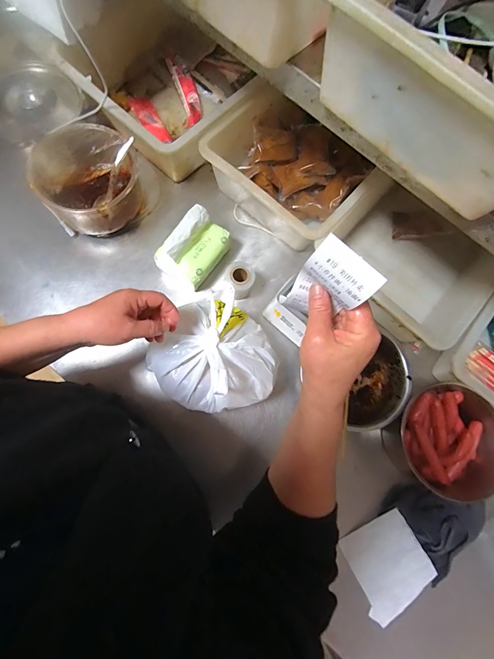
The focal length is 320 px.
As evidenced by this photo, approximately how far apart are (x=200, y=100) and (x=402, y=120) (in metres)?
0.554

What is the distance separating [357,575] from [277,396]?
0.997 feet

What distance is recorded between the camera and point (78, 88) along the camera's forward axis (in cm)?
57.5

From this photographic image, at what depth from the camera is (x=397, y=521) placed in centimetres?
51.9

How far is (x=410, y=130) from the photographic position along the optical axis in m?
0.319

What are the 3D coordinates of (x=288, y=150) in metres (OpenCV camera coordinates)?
(0.082, -0.355, 0.631)

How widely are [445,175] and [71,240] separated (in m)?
0.614

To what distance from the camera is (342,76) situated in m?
0.320

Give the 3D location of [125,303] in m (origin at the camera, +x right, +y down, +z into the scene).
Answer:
(-0.139, -0.030, 0.366)

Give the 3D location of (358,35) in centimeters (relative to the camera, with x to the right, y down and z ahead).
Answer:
(9.7, -25.7, 27.9)

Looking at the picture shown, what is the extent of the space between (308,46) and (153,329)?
1.282ft

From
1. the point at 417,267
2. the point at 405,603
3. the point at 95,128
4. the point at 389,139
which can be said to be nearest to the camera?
the point at 389,139

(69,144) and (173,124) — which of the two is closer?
(69,144)

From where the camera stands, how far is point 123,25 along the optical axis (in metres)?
0.654

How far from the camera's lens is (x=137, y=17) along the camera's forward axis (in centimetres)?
65.1

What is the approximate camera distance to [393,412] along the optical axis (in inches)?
20.54

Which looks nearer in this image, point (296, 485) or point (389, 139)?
point (296, 485)

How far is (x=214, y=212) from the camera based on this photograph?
0.635m

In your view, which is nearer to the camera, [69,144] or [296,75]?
[296,75]

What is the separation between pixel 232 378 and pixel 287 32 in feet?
1.348

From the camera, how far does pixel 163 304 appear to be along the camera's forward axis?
1.334ft

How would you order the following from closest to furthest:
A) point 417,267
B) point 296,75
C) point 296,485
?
point 296,485 < point 296,75 < point 417,267

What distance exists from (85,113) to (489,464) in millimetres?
916
